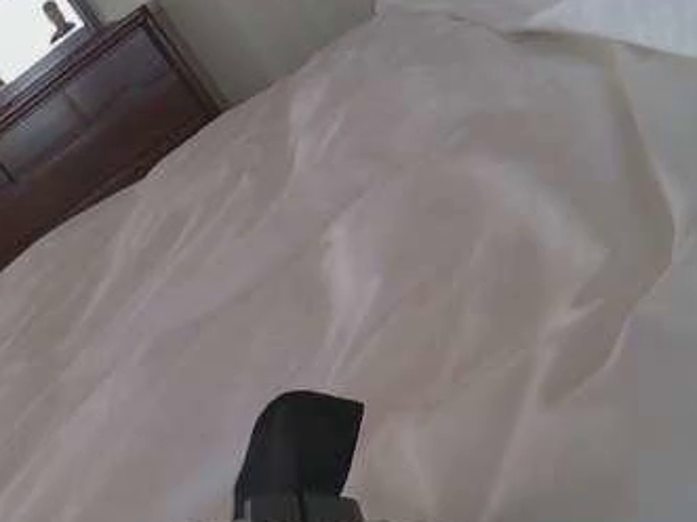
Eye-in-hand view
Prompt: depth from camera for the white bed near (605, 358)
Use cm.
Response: The depth is 31.6cm.

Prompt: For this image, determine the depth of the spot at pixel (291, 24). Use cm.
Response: That's 333.9cm.

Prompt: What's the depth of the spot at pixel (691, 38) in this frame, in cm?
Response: Roughly 52.3cm from the viewpoint.

